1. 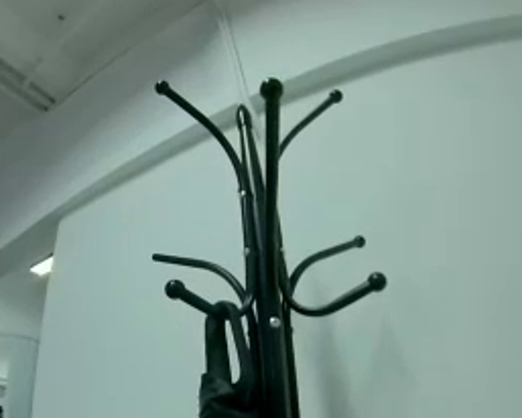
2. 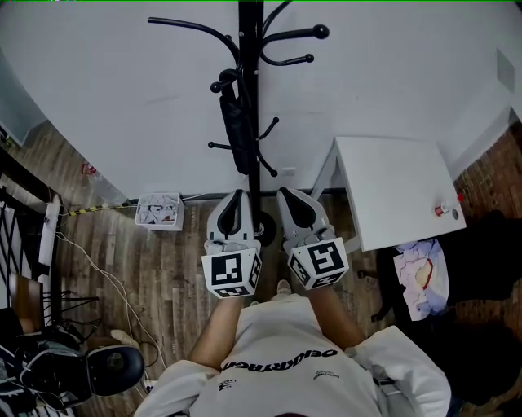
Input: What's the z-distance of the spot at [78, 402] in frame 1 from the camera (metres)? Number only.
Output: 0.782
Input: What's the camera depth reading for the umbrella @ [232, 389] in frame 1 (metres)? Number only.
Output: 0.269
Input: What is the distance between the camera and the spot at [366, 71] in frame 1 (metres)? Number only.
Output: 1.060
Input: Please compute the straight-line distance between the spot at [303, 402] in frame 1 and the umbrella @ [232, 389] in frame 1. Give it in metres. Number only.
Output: 0.388
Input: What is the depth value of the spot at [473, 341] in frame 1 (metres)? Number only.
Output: 0.525
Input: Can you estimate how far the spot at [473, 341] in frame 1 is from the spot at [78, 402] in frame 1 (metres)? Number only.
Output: 1.159
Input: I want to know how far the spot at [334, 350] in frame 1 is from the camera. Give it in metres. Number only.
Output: 0.609
